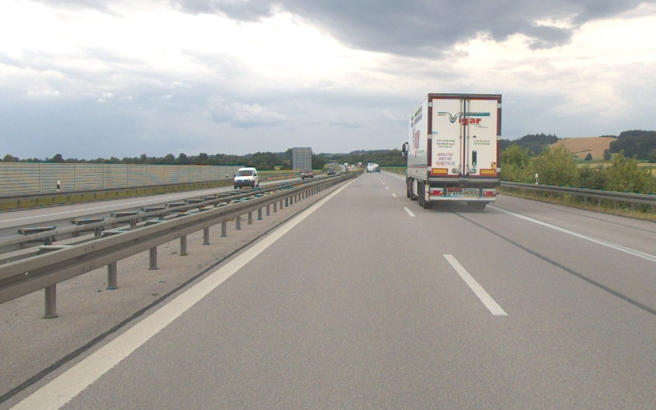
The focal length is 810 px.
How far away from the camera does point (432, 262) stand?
1318 cm

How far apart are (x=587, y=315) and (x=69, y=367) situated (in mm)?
5084

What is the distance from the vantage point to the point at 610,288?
10149mm

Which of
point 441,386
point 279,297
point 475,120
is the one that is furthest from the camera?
point 475,120

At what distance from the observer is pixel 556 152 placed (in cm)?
4728

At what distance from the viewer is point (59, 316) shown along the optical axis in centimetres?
858

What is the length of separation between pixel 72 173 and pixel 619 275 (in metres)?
44.4

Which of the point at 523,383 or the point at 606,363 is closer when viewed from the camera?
the point at 523,383

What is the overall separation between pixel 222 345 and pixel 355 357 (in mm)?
1195

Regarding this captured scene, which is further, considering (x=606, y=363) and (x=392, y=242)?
(x=392, y=242)

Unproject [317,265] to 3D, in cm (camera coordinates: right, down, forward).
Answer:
(-16, 89, 1283)

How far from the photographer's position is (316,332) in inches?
300

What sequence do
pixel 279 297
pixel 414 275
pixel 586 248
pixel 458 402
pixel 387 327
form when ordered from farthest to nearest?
pixel 586 248 → pixel 414 275 → pixel 279 297 → pixel 387 327 → pixel 458 402

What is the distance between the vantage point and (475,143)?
2717 centimetres

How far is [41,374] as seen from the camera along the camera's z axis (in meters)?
6.11

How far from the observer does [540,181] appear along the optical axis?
49219 mm

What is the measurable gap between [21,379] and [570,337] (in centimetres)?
454

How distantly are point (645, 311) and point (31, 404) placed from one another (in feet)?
20.3

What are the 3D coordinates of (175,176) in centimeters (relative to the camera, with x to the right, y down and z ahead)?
(-1396, -256, 7531)

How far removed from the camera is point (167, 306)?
356 inches

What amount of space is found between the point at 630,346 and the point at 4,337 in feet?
18.3

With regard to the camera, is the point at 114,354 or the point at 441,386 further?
the point at 114,354

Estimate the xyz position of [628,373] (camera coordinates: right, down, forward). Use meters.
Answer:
(2.25, 1.21, 6.01)
